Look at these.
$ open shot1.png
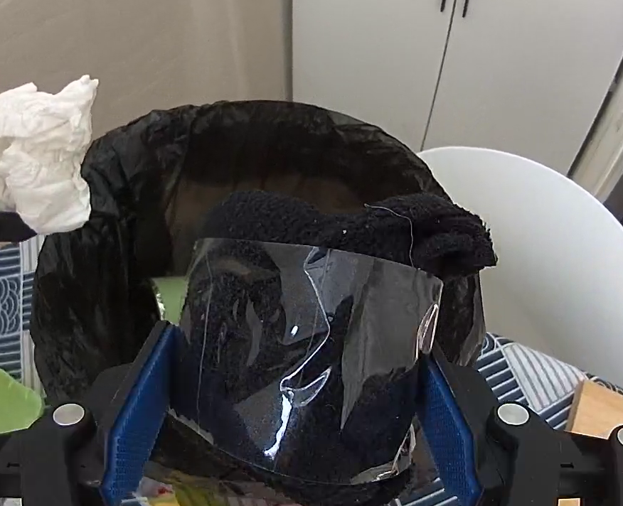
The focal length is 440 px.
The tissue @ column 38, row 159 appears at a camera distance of 142 mm.
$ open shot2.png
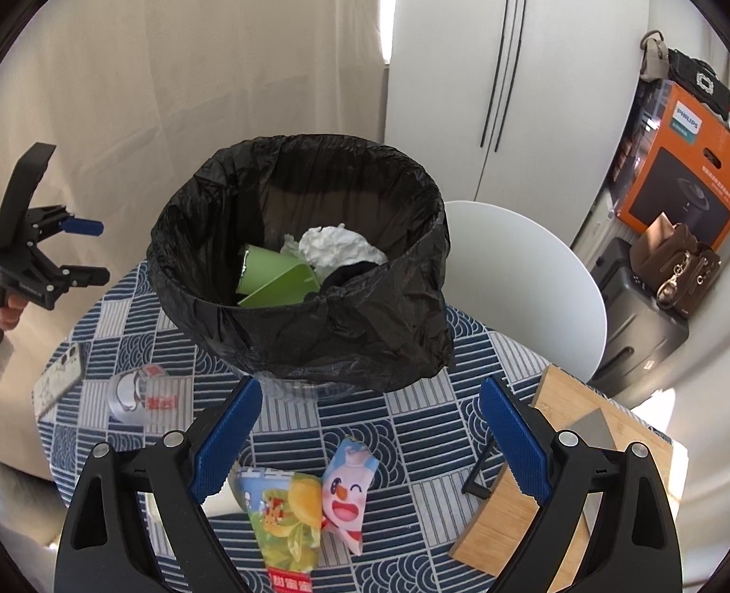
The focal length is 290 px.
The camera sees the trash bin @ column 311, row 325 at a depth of 153 mm.
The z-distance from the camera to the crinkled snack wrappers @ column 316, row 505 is 189 mm.
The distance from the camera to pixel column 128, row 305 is 362 mm.
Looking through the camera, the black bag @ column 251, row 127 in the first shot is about 293 mm away.
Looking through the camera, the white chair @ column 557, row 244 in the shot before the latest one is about 442 mm away.
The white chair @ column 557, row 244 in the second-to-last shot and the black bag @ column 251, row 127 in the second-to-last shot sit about 363 mm from each other.
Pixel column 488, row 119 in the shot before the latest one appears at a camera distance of 1233 mm.
